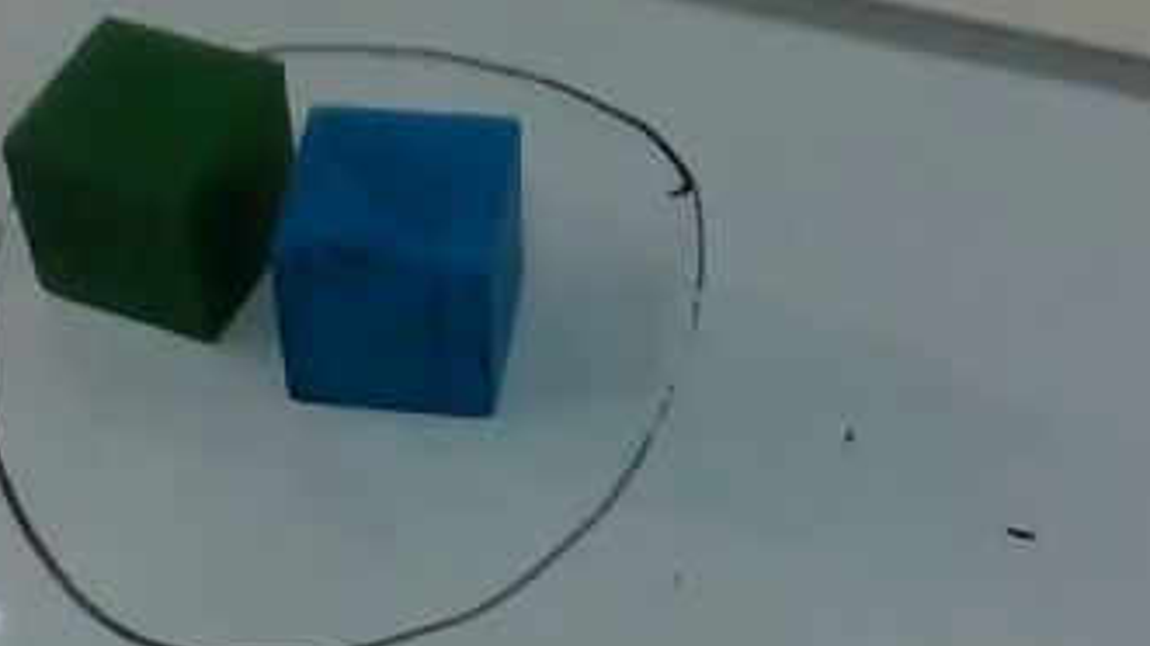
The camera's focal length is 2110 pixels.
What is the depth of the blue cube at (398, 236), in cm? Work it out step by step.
Actual size ≈ 6.5 cm
Endpoints: (386, 407), (407, 112)
Size in the image = √((407 - 386)² + (407 - 112)²) = 296 px
Depth = focal length · actual size / size in the image = 2110 · 6.5 / 296 = 46.3 cm
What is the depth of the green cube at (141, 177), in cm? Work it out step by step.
Actual size ≈ 6.5 cm
Endpoints: (108, 308), (178, 35)
Size in the image = √((178 - 108)² + (308 - 35)²) = 282 px
Depth = focal length · actual size / size in the image = 2110 · 6.5 / 282 = 48.6 cm
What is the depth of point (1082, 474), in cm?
46.6
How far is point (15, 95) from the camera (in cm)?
56.1
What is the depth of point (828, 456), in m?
0.47
